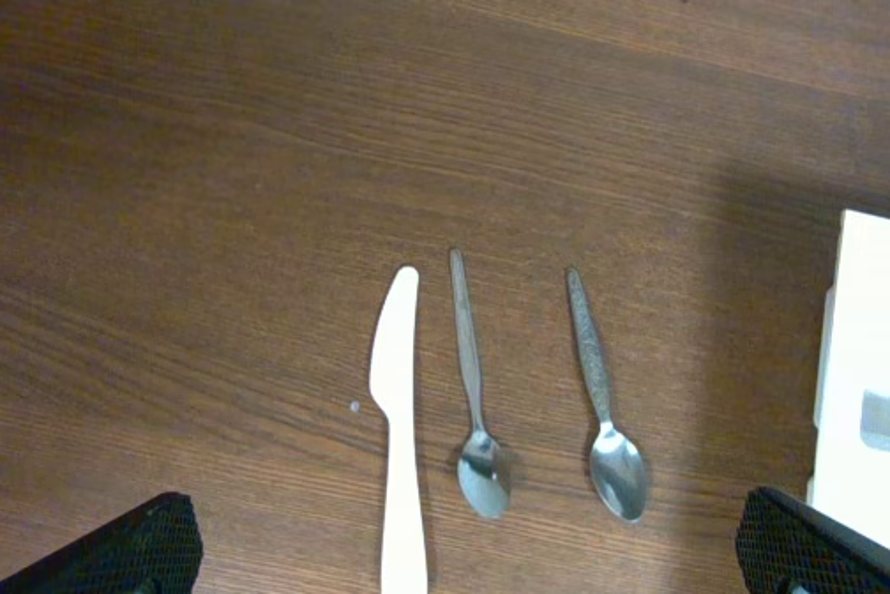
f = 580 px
required lateral move for the steel spoon located at (618, 471)	right
fingertip-to-white knife lateral offset	4.3 centimeters left
forward distance from fingertips along the gripper's pointing direction to the white knife	19.3 centimeters
forward distance from fingertips along the gripper's pointing direction to the steel spoon located at (618, 471)	16.2 centimeters
